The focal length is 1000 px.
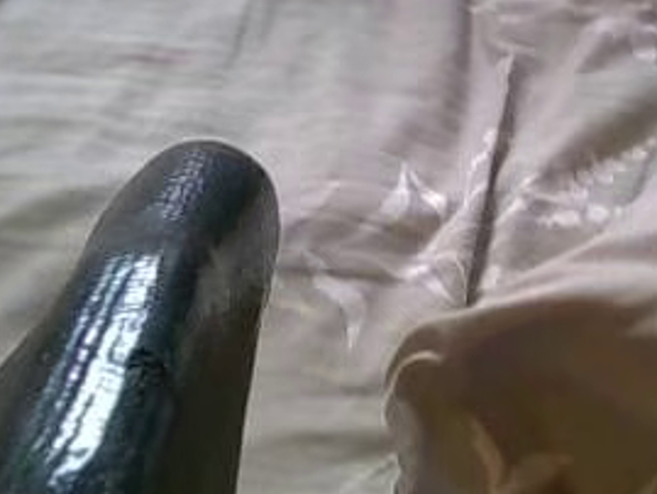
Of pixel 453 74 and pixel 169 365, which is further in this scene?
pixel 453 74

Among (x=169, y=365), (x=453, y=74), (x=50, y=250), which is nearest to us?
(x=169, y=365)

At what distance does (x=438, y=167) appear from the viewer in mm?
490

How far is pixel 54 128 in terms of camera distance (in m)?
0.501

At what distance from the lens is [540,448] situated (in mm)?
361

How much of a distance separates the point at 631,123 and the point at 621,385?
8.92 inches

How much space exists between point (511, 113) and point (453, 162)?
0.052 m

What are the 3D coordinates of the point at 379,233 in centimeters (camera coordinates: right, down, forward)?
(2.4, -0.6, 46.2)

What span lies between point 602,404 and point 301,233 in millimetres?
174

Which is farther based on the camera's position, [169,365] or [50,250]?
[50,250]

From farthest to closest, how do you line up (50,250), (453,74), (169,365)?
(453,74) → (50,250) → (169,365)

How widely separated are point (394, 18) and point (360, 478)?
282 millimetres

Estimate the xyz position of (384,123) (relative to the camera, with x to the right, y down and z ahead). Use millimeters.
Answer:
(29, -64, 508)

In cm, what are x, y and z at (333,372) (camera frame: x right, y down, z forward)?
(0.2, 5.2, 41.9)

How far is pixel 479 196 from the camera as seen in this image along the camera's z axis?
0.477 metres

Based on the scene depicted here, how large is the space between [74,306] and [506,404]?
303 millimetres

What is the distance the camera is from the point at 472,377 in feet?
1.180

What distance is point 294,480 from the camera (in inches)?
15.35

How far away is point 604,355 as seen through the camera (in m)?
0.330

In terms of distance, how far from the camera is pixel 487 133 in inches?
19.97

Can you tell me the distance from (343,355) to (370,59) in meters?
0.189

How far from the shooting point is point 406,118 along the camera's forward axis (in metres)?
0.511
